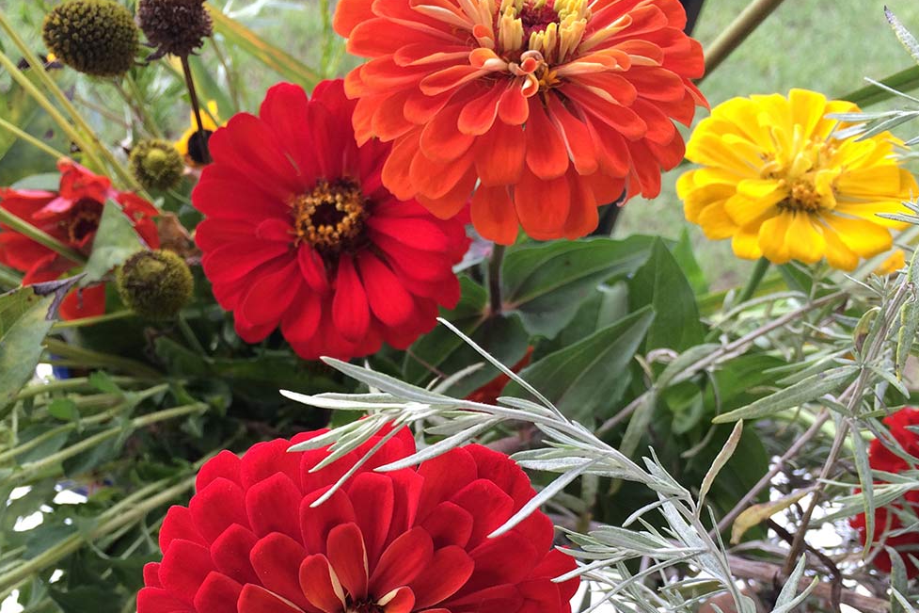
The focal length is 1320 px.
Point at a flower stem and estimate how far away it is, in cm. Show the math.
Pixel: (197, 113)
Opposite edges: (185, 56), (205, 164)
Span in the image = sqrt((205 - 185)**2 + (164 - 56)**2) = 110 px
Real span ~ 3.0 cm
Distance from the camera = focal length * real span / span in the image = 1320 * 3.0 / 110 = 36.0 cm
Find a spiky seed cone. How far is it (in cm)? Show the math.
Pixel: (91, 36)
Opposite edges: (44, 19), (134, 51)
Span in the image = sqrt((134 - 44)**2 + (51 - 19)**2) = 96 px
Real span ~ 2.3 cm
Distance from the camera = focal length * real span / span in the image = 1320 * 2.3 / 96 = 31.6 cm
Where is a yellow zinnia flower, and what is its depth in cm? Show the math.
Pixel: (795, 181)
Opposite edges: (689, 157), (904, 206)
Span in the image = sqrt((904 - 689)**2 + (206 - 157)**2) = 221 px
Real span ~ 5.4 cm
Distance from the camera = focal length * real span / span in the image = 1320 * 5.4 / 221 = 32.3 cm
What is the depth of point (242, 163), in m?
0.317
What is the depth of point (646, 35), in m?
0.273
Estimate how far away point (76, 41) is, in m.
0.311
